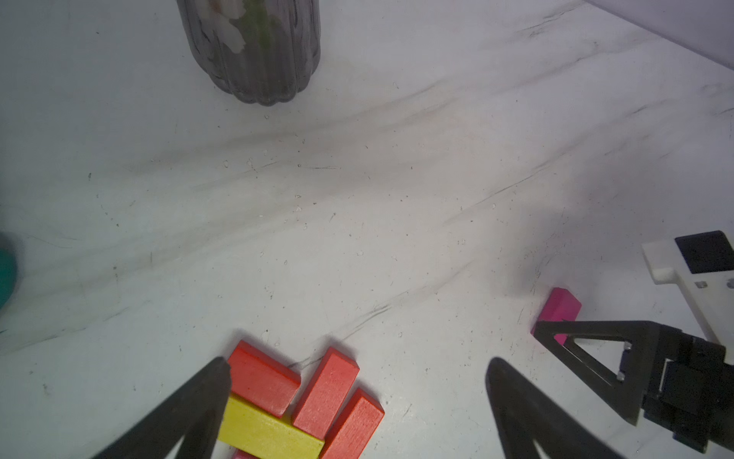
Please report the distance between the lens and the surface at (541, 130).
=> 309mm.
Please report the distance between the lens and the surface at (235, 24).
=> 157mm.
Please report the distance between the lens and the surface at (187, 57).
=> 219mm.
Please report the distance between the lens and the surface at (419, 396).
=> 251mm.
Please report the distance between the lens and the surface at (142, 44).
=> 211mm.
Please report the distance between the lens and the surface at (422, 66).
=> 274mm.
